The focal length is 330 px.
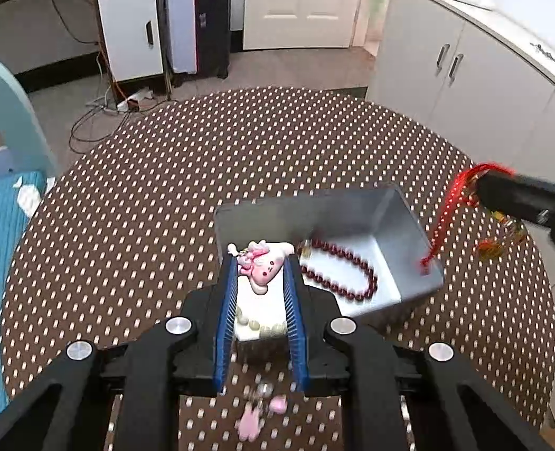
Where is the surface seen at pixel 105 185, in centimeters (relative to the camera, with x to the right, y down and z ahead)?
(-18.1, -3.9, 30.6)

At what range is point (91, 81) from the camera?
1.656m

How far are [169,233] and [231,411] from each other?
0.162m

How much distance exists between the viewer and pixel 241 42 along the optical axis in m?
1.949

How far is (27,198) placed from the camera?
0.580 metres

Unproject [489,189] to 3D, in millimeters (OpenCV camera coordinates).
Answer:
(100, -13, 129)

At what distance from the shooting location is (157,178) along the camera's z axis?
319mm

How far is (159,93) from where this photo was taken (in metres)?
1.548

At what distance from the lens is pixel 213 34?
4.826ft

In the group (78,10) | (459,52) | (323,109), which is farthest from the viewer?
(78,10)

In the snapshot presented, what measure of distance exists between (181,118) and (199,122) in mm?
26

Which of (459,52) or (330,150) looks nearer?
(330,150)

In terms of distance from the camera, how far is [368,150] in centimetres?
37.2

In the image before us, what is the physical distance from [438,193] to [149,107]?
1.531 m

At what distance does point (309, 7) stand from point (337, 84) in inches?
24.26

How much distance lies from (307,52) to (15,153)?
2016mm

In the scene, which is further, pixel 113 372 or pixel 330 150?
pixel 330 150

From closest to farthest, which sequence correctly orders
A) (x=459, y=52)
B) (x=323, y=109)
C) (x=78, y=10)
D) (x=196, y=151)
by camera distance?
(x=196, y=151)
(x=323, y=109)
(x=459, y=52)
(x=78, y=10)

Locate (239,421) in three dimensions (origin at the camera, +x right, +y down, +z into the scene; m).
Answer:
(-0.024, 0.138, 0.197)

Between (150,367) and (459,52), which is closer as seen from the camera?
(150,367)

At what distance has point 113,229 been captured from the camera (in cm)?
27.7

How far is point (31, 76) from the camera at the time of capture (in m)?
1.544

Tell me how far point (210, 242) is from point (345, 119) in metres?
0.249
